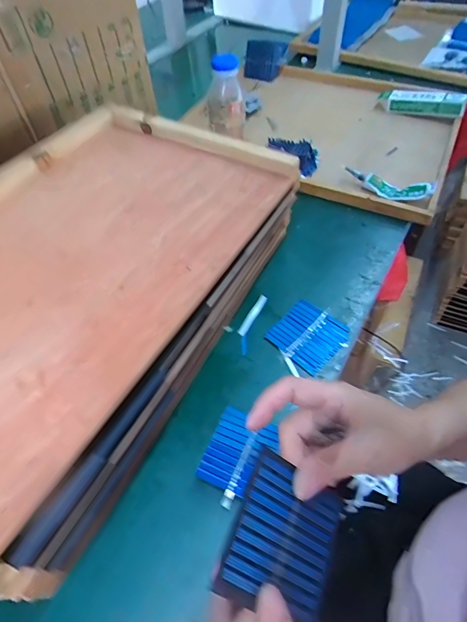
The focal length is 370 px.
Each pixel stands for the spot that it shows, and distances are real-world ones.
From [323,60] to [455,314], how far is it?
0.88 meters

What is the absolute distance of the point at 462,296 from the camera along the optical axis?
115.3cm

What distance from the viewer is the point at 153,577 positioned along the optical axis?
29.9 centimetres

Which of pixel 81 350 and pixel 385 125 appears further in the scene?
pixel 385 125

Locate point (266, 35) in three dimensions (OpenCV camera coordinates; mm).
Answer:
(98, -826, 1094)

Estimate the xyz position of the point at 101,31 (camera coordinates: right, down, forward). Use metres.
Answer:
(-0.202, -0.430, 0.561)

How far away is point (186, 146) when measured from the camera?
470 millimetres

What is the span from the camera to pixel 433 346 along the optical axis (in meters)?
1.22

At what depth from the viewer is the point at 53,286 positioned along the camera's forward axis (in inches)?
13.34

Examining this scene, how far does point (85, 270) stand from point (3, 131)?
36.6cm

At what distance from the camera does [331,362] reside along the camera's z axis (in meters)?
0.41

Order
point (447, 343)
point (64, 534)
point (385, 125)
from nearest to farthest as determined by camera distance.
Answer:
1. point (64, 534)
2. point (385, 125)
3. point (447, 343)

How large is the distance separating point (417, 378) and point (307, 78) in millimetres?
928

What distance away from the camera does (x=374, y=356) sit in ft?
2.98

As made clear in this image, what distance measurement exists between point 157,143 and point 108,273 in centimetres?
22.5

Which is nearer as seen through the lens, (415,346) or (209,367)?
(209,367)

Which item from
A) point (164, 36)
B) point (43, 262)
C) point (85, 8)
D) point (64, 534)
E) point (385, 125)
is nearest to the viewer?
point (64, 534)

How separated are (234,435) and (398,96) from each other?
0.73 m

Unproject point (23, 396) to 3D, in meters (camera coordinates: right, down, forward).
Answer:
(-0.160, 0.065, 0.277)

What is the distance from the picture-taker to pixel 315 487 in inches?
9.12

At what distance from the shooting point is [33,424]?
26.5 centimetres

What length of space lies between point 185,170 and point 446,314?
113.7cm

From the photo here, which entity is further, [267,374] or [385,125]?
[385,125]
